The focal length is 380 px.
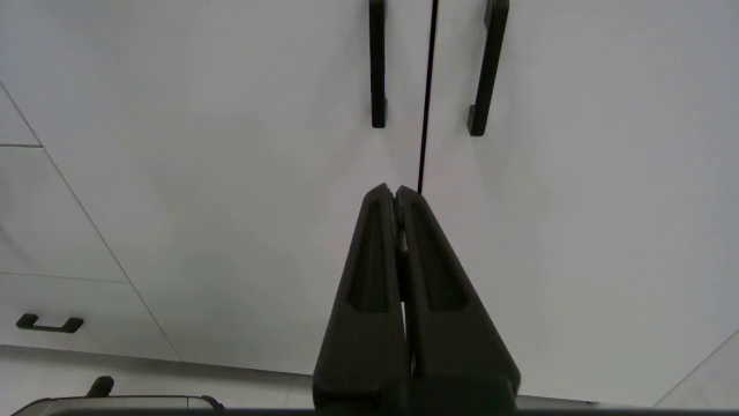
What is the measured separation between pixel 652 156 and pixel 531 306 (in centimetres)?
22.2

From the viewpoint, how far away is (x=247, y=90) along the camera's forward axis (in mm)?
308

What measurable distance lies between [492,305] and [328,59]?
13.55 inches

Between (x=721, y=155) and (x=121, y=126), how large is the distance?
0.515 metres

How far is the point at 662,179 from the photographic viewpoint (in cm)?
32.3

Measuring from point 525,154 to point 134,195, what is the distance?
15.59 inches

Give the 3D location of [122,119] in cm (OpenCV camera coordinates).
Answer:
(-22.3, -8.4, 33.9)

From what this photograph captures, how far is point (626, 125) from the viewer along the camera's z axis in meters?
0.293

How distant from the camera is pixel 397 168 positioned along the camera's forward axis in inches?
13.68

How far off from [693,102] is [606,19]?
0.100m

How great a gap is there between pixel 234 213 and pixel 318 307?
185 millimetres

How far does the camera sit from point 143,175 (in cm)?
38.2

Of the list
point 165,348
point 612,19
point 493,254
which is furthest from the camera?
point 165,348

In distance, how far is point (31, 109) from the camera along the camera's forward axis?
34.0 centimetres

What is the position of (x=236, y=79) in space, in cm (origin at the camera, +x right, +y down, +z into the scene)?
(-10.7, -10.7, 30.2)

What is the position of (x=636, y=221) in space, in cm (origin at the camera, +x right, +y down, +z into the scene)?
(25.4, 0.9, 35.6)

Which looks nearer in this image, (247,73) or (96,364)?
(247,73)

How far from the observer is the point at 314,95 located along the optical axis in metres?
0.306

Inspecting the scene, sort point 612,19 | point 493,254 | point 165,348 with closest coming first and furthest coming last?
point 612,19 → point 493,254 → point 165,348

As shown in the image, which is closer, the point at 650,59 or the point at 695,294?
the point at 650,59

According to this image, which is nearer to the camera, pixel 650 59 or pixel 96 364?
pixel 650 59

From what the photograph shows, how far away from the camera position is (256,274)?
47.7cm

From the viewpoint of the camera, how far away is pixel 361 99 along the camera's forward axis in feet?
1.002
